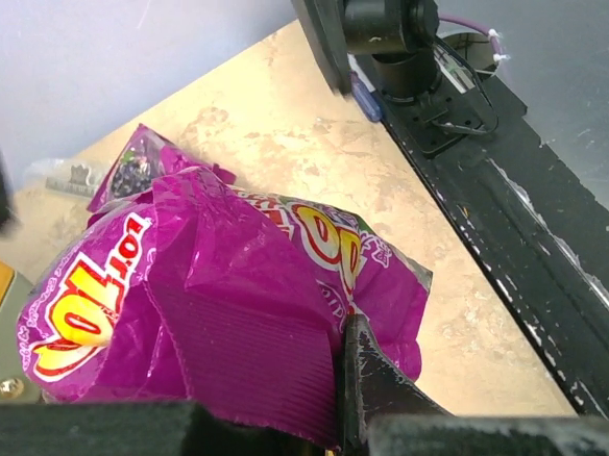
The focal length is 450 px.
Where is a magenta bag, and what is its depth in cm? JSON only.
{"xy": [191, 304], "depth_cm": 7.9}
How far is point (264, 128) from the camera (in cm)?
56.5
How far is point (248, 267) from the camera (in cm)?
8.7
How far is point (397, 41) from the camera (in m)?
0.394
